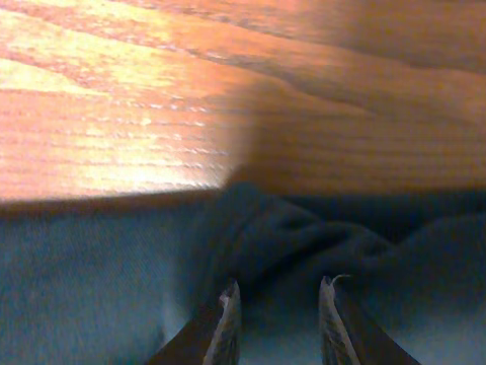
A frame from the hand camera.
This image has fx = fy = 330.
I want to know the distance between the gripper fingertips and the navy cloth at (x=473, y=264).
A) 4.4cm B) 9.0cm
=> B
